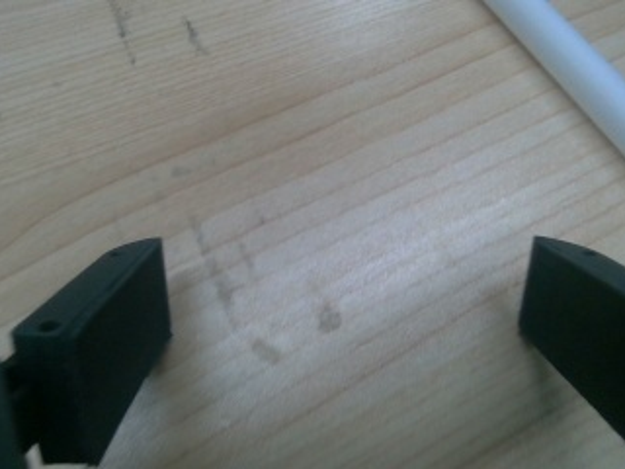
<question>Depth of the point at (x=516, y=430) from the viewer in cm? Leave out the unit.</question>
<answer>9.7</answer>
<question>Depth to the tube, please. Give it in cm. Leave out the unit.</question>
<answer>13.2</answer>
<question>the depth at the point at (x=329, y=131) in cm? Leave out the unit.</question>
<answer>12.6</answer>
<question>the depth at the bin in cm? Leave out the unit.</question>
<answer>Not in this picture.</answer>
